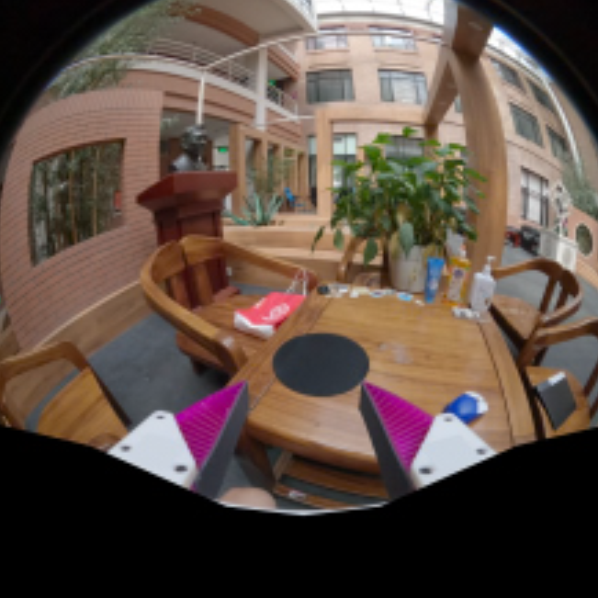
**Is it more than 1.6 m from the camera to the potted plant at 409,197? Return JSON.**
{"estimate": false}

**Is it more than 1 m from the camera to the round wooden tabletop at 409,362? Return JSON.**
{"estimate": false}

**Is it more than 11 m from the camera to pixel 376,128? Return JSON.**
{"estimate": false}

